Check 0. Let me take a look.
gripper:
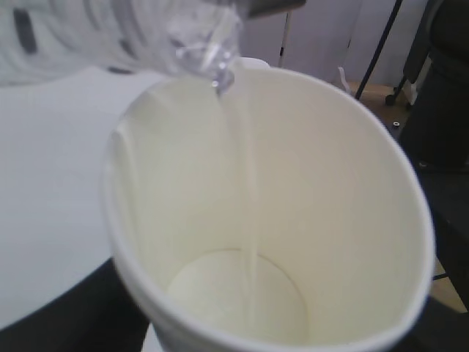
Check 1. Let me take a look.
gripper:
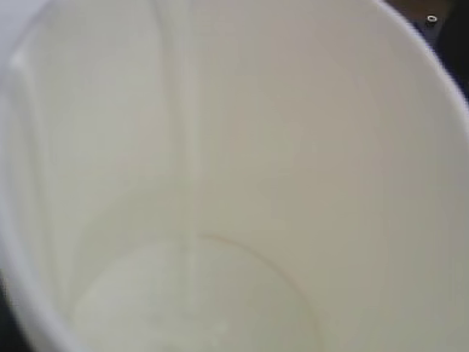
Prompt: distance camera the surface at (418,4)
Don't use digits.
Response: Two hundred eight centimetres

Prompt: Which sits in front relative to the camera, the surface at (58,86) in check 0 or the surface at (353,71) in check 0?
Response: The surface at (58,86) in check 0

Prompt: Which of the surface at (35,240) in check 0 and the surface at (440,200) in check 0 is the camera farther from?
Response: The surface at (440,200) in check 0

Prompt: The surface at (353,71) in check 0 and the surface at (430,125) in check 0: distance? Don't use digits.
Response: One hundred eighty-eight centimetres

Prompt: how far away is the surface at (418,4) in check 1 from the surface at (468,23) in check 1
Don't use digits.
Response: One hundred eighty-five centimetres

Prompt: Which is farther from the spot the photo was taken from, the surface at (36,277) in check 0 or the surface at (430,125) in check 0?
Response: The surface at (430,125) in check 0

